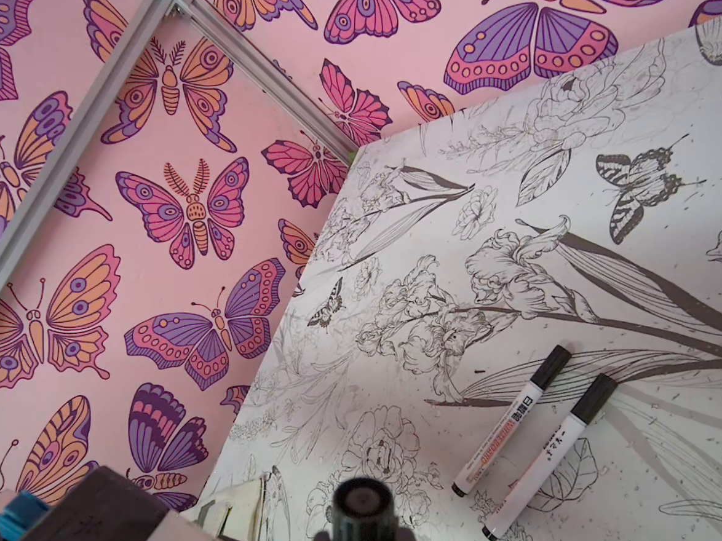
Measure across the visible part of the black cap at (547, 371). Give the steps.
Real span ≈ 3.4 cm
Opposite edges: (537, 385), (565, 349)
Span in pixels = √((565 - 537)² + (385 - 349)²) = 46 px
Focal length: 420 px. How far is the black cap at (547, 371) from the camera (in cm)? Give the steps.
Depth = focal length × real span / span in pixels = 420 × 3.4 / 46 = 31.0 cm
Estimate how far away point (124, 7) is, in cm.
61.8
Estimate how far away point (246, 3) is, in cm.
62.2
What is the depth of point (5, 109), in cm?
56.2
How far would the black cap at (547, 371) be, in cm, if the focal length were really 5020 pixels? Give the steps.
Depth = focal length × real span / span in pixels = 5020 × 3.4 / 46 = 371.0 cm
